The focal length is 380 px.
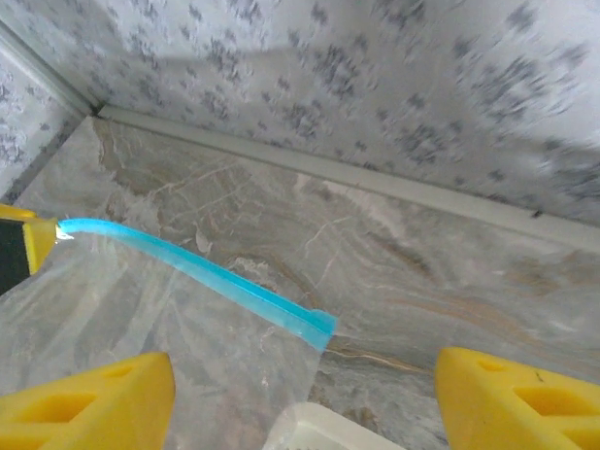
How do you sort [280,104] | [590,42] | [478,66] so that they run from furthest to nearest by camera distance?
[280,104] → [478,66] → [590,42]

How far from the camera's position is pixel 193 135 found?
18.93 inches

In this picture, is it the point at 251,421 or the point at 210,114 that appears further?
the point at 210,114

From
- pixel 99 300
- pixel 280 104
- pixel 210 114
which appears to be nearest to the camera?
pixel 280 104

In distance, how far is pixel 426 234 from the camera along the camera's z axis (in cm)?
29.8

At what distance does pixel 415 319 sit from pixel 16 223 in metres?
0.267

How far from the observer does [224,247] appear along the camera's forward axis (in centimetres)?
36.0

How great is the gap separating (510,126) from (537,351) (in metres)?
0.143

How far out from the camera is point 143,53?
394mm

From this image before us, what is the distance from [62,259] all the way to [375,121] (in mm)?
376

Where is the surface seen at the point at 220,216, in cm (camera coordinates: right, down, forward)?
(-7.9, -0.9, 38.0)

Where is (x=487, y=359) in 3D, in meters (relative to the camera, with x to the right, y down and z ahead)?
(0.041, 0.029, 0.083)

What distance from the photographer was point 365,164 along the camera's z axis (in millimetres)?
365

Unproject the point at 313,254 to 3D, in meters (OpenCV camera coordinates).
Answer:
(0.011, 0.025, 0.324)

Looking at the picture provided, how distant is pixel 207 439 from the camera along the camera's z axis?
0.279 m

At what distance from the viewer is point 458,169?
30.0 centimetres

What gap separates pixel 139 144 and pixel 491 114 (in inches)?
16.26

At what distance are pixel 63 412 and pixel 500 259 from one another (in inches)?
10.77

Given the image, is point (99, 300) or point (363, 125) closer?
point (363, 125)

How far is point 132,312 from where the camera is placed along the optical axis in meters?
0.359

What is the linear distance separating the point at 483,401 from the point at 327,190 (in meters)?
0.287

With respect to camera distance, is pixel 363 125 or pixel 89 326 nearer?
pixel 363 125

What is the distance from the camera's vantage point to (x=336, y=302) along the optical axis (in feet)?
0.971
